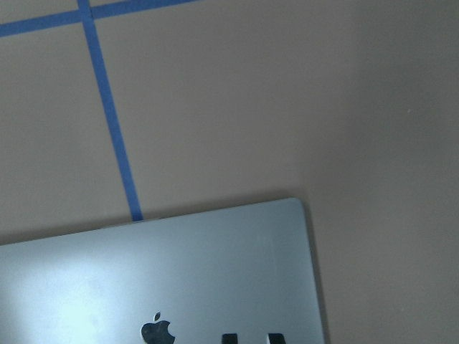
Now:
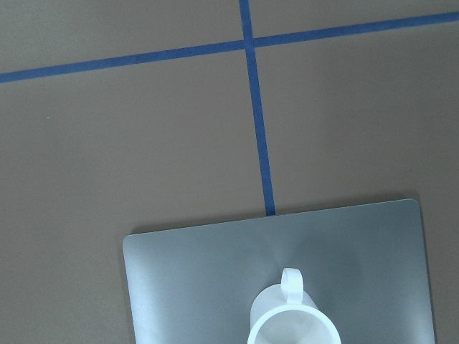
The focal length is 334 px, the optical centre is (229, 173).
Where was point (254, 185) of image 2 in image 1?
[114, 188]
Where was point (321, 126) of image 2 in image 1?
[186, 116]
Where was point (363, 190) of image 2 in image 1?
[240, 189]
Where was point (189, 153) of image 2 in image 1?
[35, 155]
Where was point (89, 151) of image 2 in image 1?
out of view
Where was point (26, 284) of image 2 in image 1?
out of view
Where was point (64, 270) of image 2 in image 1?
out of view
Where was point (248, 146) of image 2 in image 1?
[102, 144]
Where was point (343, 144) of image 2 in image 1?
[213, 137]
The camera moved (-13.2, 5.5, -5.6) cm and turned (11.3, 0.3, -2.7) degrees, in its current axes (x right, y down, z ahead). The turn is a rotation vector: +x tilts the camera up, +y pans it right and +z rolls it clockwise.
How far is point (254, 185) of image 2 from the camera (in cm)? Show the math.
Match in image 1: (114, 188)
Lens distortion: small
Corrected for the turn = (114, 188) rotated by (-11.3, -0.3, 2.7) degrees = (107, 250)
Parallax in x = 107 - 254 = -147 px
Pixels from centre = 107 - 229 = -122 px
Depth = (focal length * move right - pixels from centre * move ahead) / parallax = (334 * (-13.2) - (-122) * (-5.6)) / (-147) = (-4408.8 - 683.2) / (-147) = -5092 / (-147) = 34.6 cm
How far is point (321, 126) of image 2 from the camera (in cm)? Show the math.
Match in image 1: (186, 116)
Lens distortion: small
Corrected for the turn = (186, 116) rotated by (-11.3, -0.3, 2.7) degrees = (186, 180)
Parallax in x = 186 - 321 = -135 px
Pixels from centre = 186 - 229 = -43 px
Depth = (focal length * move right - pixels from centre * move ahead) / parallax = (334 * (-13.2) - (-43) * (-5.6)) / (-135) = (-4408.8 - 240.8) / (-135) = -4649.6 / (-135) = 34.4 cm
